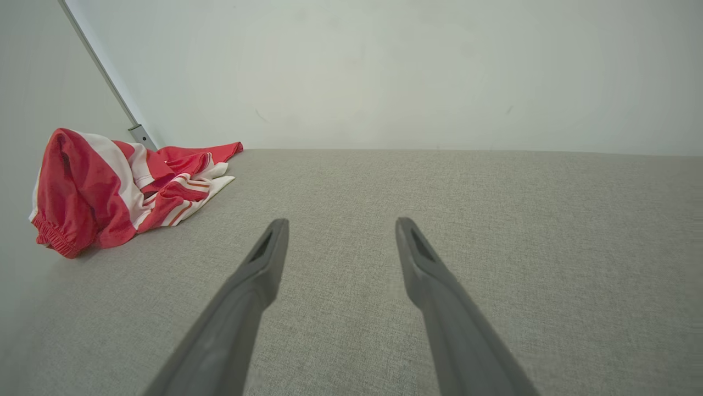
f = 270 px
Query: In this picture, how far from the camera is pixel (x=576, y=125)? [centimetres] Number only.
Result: 44.3
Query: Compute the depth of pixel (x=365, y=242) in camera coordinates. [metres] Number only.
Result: 0.256
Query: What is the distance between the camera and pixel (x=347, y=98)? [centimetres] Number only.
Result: 57.5
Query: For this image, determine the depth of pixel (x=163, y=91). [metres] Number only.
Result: 0.793
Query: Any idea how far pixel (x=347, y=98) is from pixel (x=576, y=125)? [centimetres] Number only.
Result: 41.9
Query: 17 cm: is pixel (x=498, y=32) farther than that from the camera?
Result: yes
